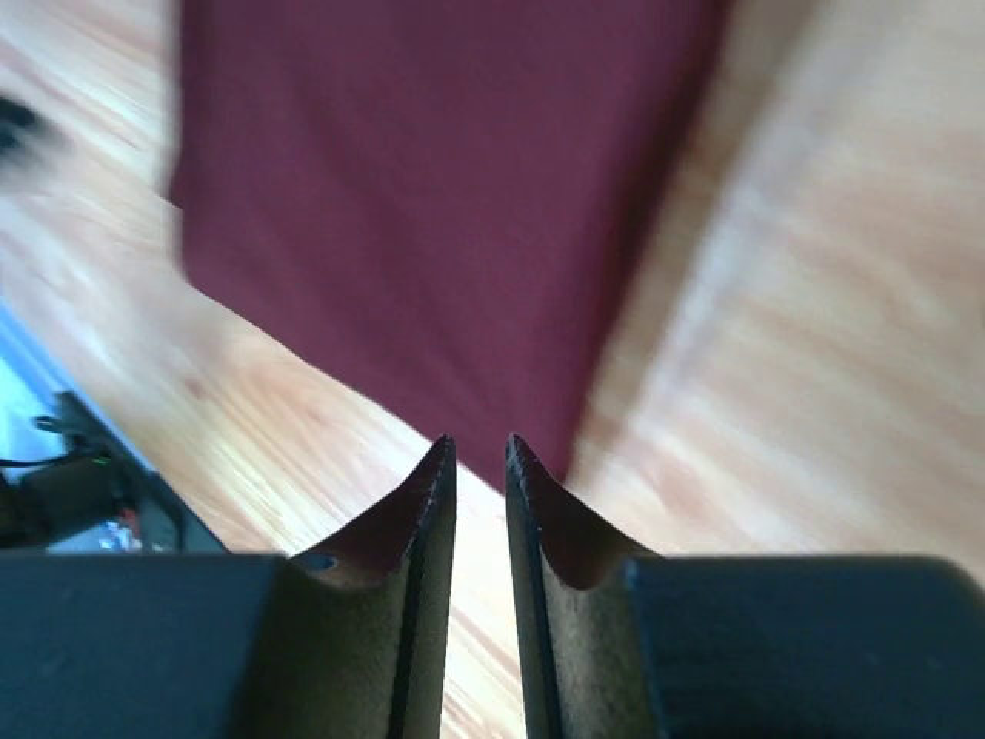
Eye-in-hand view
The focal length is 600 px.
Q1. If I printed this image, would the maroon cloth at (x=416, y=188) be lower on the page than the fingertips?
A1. no

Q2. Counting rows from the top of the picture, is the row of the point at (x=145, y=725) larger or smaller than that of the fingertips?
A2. larger

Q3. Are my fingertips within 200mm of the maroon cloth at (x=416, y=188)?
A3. yes

